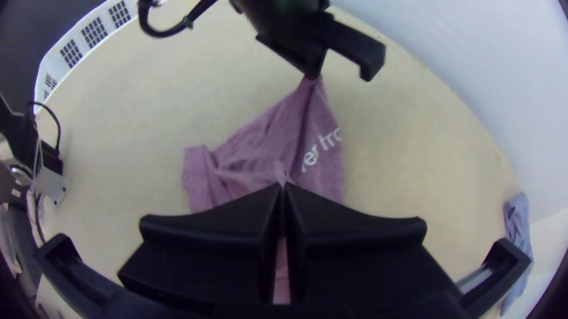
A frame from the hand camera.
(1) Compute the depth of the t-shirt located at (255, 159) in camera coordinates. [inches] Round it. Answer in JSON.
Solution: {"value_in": 8}
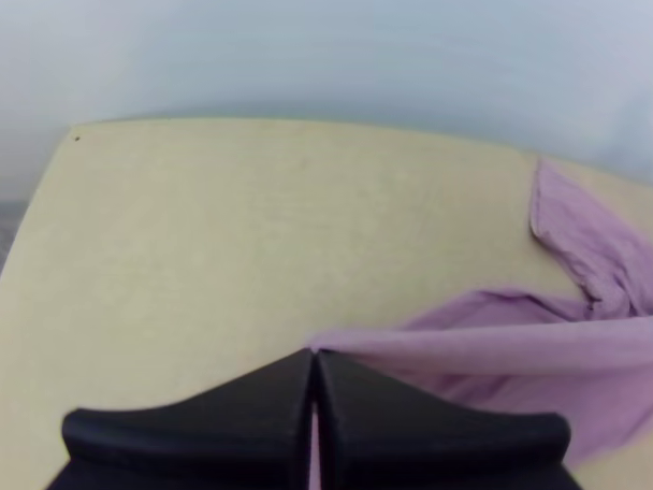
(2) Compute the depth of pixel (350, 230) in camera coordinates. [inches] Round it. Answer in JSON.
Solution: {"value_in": 13}
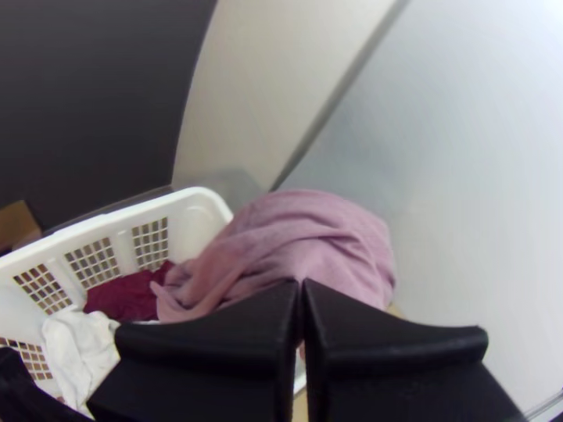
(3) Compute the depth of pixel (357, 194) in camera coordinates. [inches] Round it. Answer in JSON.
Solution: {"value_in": 22}
